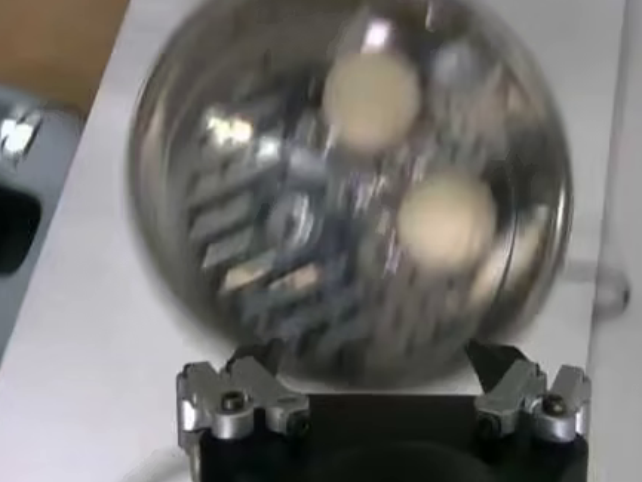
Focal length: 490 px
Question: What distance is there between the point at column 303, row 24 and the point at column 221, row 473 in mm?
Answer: 337

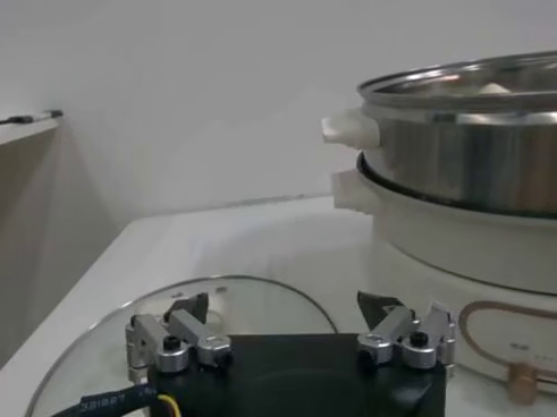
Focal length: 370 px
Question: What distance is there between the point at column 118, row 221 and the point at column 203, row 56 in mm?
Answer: 363

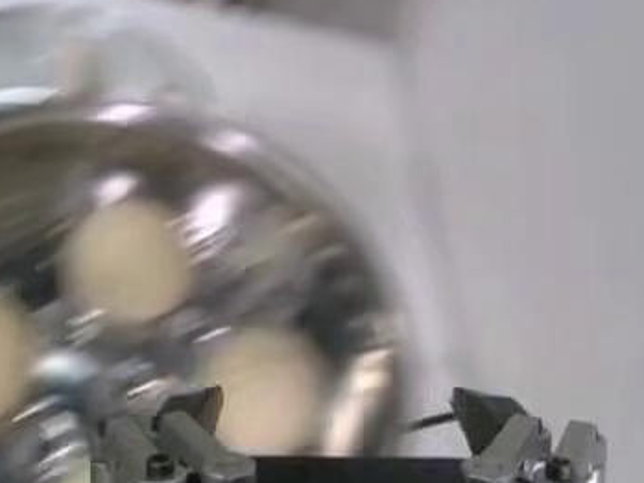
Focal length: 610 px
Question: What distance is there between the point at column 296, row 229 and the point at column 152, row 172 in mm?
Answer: 98

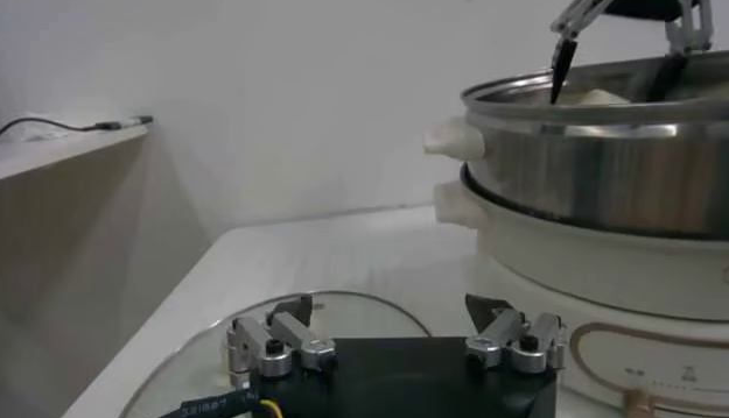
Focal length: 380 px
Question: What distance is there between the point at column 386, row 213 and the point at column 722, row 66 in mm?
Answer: 463

